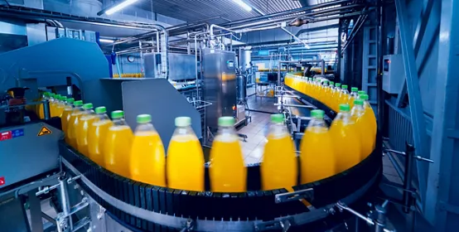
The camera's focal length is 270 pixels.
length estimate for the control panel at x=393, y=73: 0.39 m
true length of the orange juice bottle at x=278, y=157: 0.28 m
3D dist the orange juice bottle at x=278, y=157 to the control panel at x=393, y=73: 2.26 m
